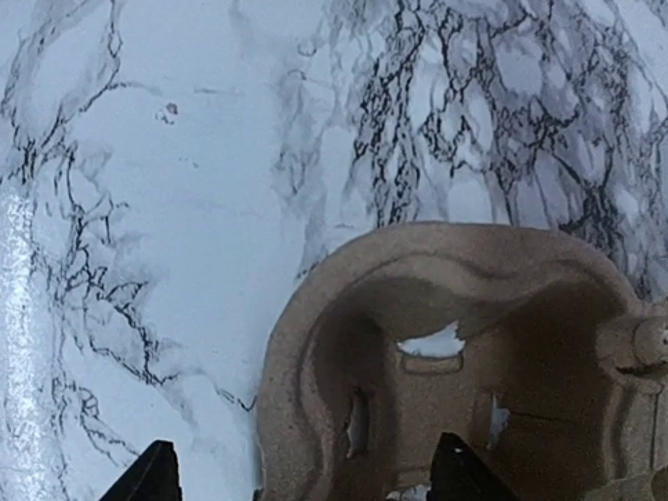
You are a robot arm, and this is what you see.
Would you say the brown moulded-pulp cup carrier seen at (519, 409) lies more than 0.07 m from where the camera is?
Yes.
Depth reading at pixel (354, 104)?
0.151 m.
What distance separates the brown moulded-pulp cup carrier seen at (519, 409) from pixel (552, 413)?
0.012 m.
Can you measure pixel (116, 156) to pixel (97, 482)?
0.101 m.
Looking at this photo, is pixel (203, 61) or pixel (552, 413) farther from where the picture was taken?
Pixel (203, 61).
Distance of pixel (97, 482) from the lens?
0.119 m.
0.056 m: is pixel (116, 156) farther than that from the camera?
Yes.
